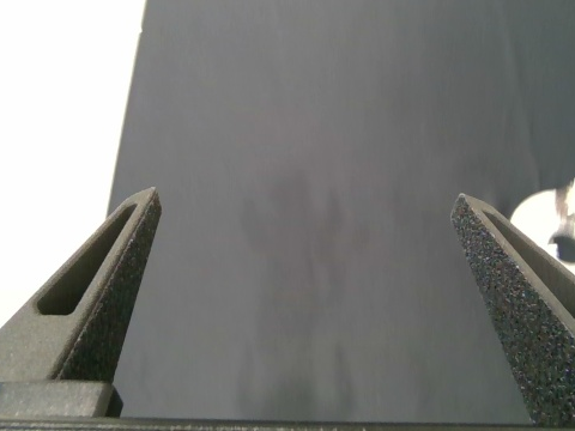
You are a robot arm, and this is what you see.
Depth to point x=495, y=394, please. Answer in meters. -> About 0.45 meters.
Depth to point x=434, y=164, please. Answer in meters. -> About 0.56 meters.
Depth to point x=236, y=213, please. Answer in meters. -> About 0.53 meters.
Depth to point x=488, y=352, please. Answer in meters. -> About 0.47 meters.
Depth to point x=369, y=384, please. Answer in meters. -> About 0.45 meters.
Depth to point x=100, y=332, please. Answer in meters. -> About 0.08 meters.
